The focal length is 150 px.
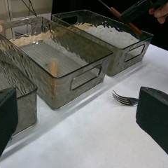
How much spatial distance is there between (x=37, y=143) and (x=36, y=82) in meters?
0.11

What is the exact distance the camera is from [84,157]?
0.724 ft

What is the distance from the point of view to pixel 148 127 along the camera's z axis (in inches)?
3.59

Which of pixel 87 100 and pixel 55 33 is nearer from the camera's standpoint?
pixel 87 100

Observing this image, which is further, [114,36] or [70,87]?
[114,36]

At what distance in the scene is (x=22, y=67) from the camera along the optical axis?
0.30 metres

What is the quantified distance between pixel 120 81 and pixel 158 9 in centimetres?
16.7

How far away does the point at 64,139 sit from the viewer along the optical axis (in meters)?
0.24

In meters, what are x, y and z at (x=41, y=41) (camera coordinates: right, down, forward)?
(-0.135, -0.134, 0.470)

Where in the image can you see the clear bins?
[57, 63]

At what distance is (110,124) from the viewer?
0.27 meters

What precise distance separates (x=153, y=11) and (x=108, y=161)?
0.32 metres

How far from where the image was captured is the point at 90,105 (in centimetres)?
30.0

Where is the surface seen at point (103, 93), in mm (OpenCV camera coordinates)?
(42, 20, 334)

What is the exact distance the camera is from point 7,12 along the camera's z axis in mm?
1310

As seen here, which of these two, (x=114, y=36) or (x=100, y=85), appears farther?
(x=114, y=36)

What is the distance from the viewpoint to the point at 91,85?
1.069 feet

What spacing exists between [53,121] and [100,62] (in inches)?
5.50
